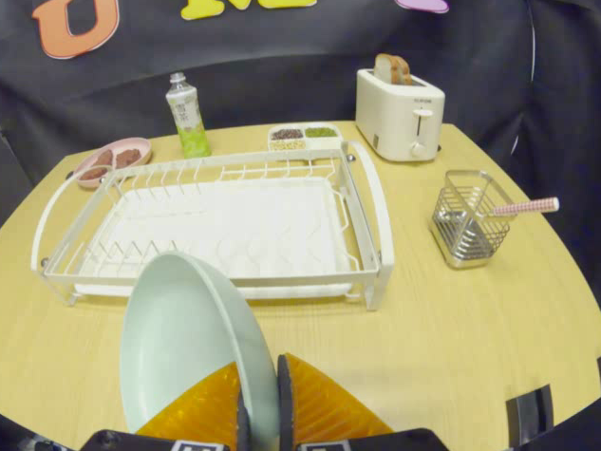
Operator: Find a wooden table. Give the pixel, then the depth in centimetres. If something is missing from the image, reply 'missing'.
Robot: (460, 347), 26.6 cm
Operator: Give the 3D distance separating point (239, 172) and point (378, 361).
Robot: Looks like 43.7 cm.
Operator: How far is point (236, 70) located from point (98, 36)?
Robot: That's roughly 43.2 cm.
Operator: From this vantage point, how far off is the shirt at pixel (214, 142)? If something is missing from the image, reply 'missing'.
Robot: missing
